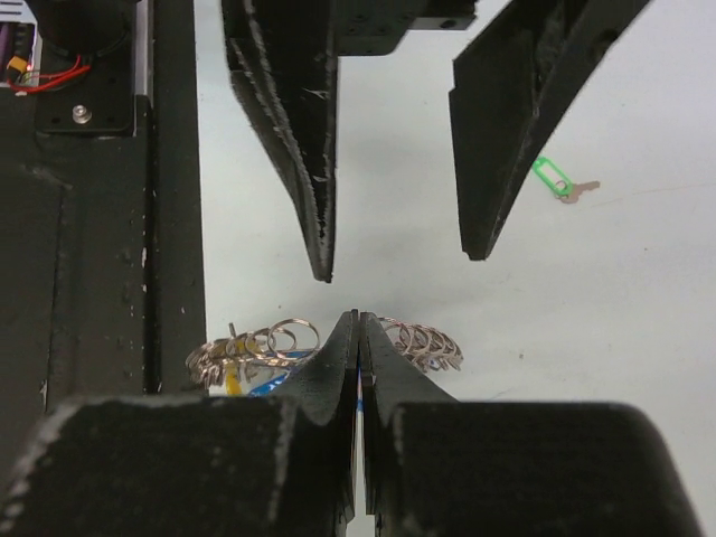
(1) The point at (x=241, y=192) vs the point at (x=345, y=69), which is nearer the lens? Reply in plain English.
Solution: The point at (x=241, y=192) is closer to the camera.
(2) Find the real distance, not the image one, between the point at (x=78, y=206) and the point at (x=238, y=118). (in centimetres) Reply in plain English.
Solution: Best guess: 15.0 cm.
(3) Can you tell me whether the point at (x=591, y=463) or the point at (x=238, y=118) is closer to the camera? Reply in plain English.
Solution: The point at (x=591, y=463) is the nearer one.
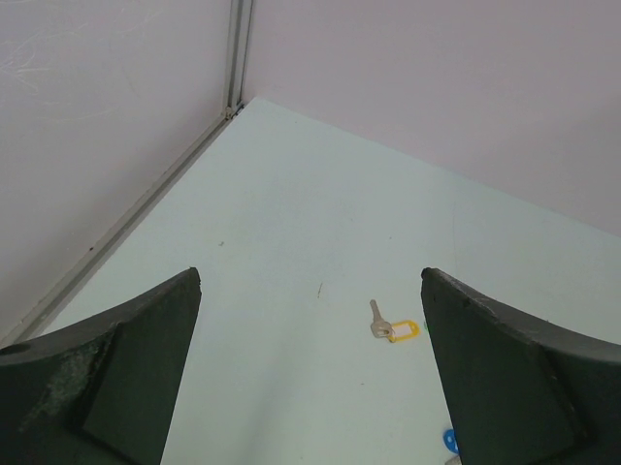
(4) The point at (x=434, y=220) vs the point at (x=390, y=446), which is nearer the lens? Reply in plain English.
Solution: The point at (x=390, y=446) is closer to the camera.
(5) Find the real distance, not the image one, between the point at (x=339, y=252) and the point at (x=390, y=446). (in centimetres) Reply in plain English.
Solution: Best guess: 24.6 cm.
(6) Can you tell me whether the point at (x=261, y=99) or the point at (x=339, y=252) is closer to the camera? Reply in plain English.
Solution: The point at (x=339, y=252) is the nearer one.
